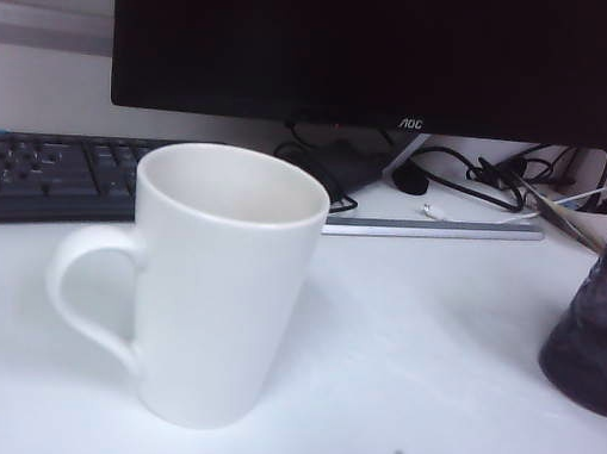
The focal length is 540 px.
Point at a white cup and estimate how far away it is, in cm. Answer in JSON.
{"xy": [222, 241], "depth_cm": 20.8}
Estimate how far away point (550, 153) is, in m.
0.779
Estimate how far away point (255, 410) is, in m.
0.294
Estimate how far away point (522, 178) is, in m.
0.778
